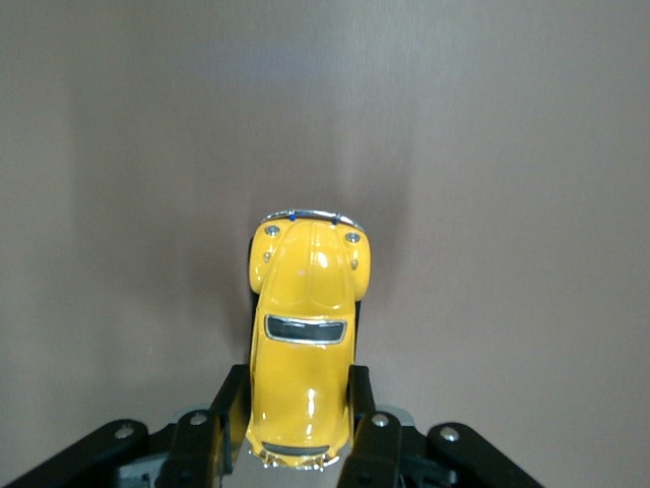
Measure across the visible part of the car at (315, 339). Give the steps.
True size ≈ 3.8 cm
Endpoints: (252, 339), (355, 340)
Apparent size = √((355 − 252)² + (340 − 339)²) = 103 px
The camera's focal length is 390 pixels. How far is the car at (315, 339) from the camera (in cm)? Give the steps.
Distance = focal length × true size / apparent size = 390 × 3.8 / 103 = 14.4 cm
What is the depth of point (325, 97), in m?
0.160
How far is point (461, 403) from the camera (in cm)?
18.5
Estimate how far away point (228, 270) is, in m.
0.169
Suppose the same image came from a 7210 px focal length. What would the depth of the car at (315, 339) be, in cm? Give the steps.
Distance = focal length × true size / apparent size = 7210 × 3.8 / 103 = 266.0 cm
